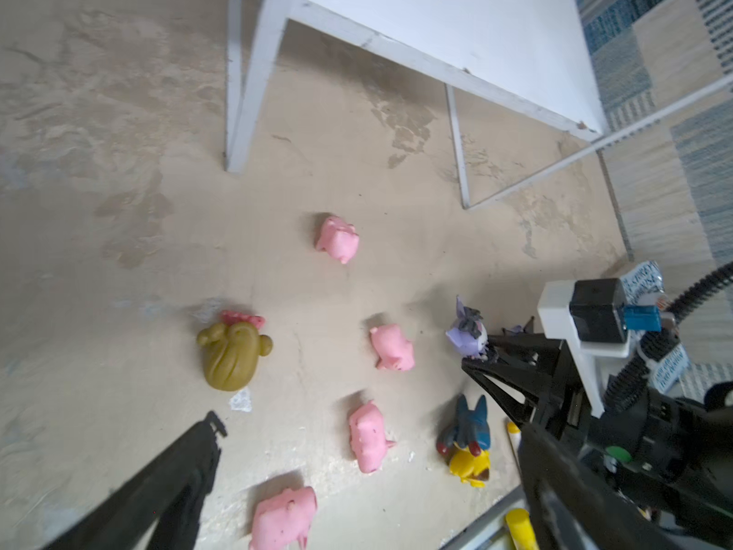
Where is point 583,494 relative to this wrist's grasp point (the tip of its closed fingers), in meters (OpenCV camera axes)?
(0.047, -0.004, -0.028)

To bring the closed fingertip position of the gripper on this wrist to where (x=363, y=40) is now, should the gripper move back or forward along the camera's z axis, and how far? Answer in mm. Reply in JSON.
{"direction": "forward", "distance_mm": 61}

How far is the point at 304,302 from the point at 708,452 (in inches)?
11.25

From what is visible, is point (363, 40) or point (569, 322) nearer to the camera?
point (363, 40)

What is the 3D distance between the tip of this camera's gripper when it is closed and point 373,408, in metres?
0.182

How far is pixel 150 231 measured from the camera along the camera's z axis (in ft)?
0.764

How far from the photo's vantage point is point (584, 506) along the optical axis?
0.067m

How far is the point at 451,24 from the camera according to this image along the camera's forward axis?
18.5 centimetres

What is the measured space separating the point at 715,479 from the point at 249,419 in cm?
30.0

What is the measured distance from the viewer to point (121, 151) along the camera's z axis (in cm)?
23.3

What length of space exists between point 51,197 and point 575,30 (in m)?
0.444

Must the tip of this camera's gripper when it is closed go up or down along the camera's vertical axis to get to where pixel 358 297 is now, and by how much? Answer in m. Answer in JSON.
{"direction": "up", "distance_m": 0.028}

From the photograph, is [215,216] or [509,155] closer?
[215,216]

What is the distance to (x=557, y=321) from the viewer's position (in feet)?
0.687

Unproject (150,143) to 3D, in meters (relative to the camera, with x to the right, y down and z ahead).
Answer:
(-0.171, -0.098, 0.243)

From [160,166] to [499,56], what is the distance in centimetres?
26.2

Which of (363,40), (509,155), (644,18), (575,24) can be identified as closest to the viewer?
(363,40)

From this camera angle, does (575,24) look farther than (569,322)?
Yes

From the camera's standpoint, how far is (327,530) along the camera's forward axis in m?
0.254

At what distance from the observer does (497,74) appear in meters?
0.199

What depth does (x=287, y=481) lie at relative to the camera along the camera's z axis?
24.6 centimetres

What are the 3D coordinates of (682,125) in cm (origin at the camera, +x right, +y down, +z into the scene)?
(58.6, -25.8, 55.8)

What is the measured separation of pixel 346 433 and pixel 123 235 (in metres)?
0.228

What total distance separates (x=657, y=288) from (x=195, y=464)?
0.753m

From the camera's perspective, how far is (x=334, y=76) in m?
0.342

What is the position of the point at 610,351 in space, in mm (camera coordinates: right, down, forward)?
(156, 45, 196)

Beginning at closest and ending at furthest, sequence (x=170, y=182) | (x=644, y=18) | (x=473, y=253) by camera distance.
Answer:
(x=170, y=182)
(x=473, y=253)
(x=644, y=18)
